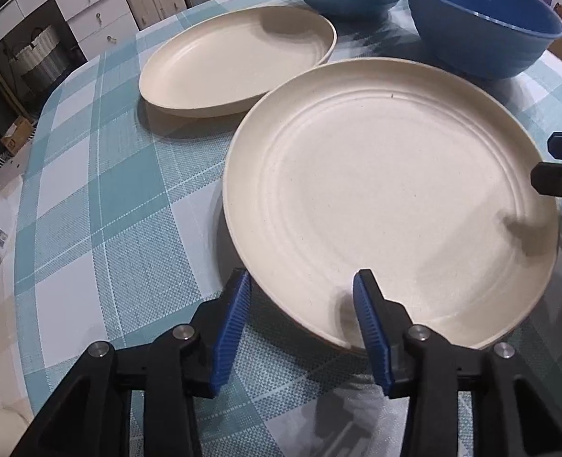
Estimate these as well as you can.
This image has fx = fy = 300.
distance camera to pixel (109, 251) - 190 millimeters
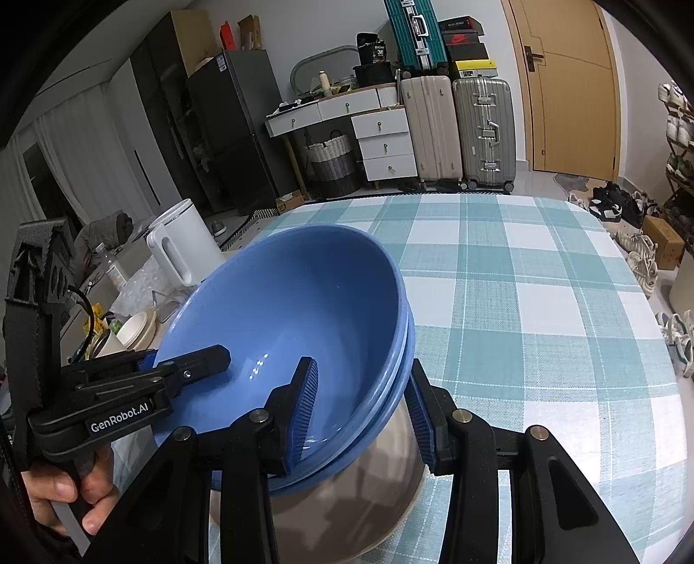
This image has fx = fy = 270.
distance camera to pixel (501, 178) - 1373 millimeters
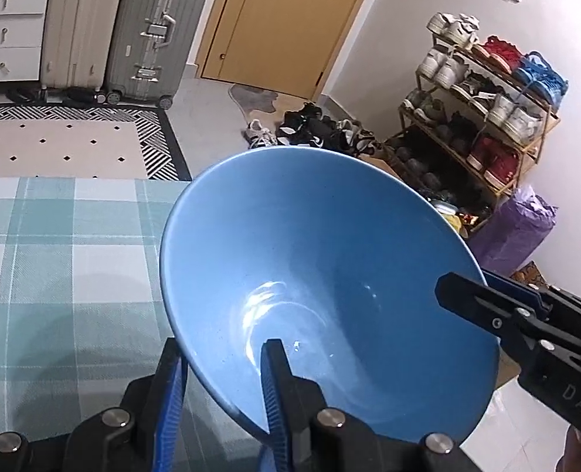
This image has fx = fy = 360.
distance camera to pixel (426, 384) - 171 millimeters
